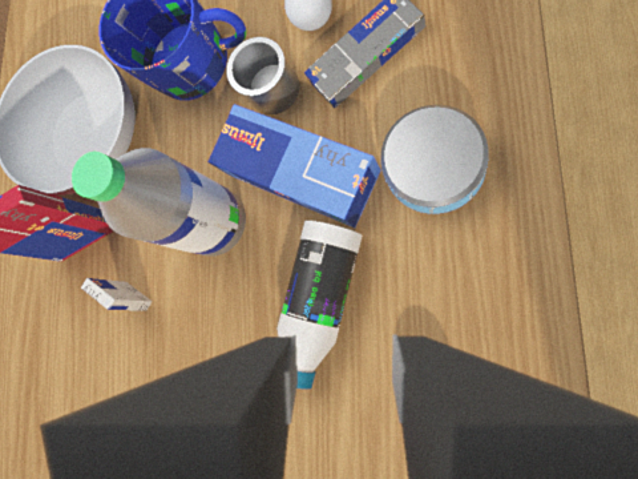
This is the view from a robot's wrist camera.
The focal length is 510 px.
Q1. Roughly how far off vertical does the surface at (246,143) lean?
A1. About 90°

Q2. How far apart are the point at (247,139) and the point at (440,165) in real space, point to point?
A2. About 16.4 cm

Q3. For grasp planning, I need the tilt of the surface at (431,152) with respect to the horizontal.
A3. About 0°

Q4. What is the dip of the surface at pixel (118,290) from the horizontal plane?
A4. About 90°

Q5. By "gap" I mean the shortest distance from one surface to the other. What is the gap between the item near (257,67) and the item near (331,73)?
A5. About 1.0 cm

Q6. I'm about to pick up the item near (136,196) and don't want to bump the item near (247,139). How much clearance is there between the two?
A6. About 1.2 cm

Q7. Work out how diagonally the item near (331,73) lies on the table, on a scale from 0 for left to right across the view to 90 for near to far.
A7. About 39°

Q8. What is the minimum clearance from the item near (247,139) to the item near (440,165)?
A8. About 0.4 cm

